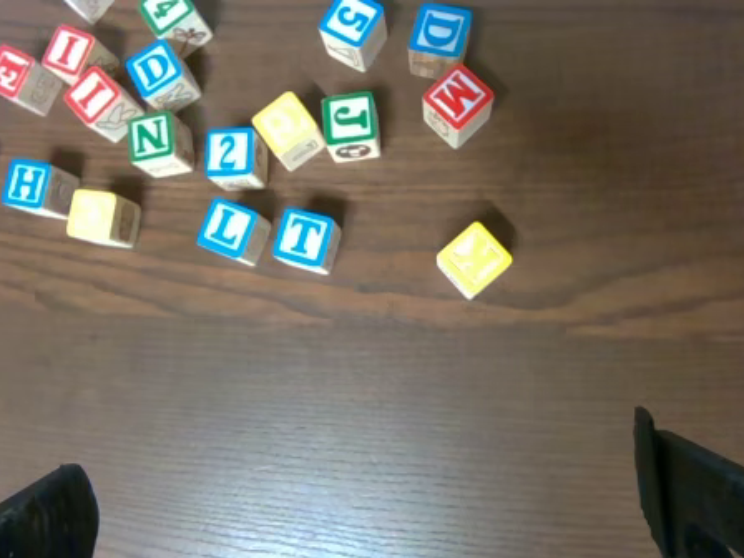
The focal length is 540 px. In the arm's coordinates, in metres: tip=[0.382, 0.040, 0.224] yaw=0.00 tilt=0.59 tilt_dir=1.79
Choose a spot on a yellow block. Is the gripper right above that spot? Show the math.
Yellow block: at (474, 259)
Spot straight below the gripper: (407, 411)
Offset right in the picture ≈ 0.039 m
Offset up in the picture ≈ 0.084 m
Picture right, in the arm's axes = (cos(yaw), sin(yaw)) = (cos(0.00), sin(0.00)) = (1.000, 0.000)
Picture up, in the arm's axes = (-sin(yaw), cos(yaw)) = (0.000, 1.000)
Move = offset right × picture right + offset up × picture up = 0.039 × (1.000, 0.000) + 0.084 × (0.000, 1.000) = (0.039, 0.084) m
Target = tip + move = (0.382, 0.040) + (0.039, 0.084) = (0.421, 0.124) m
Distance to move = √(0.039² + 0.084²) = 0.093 m
Lined up (within 0.02 m)? 0.093 ≥ 0.02, so no
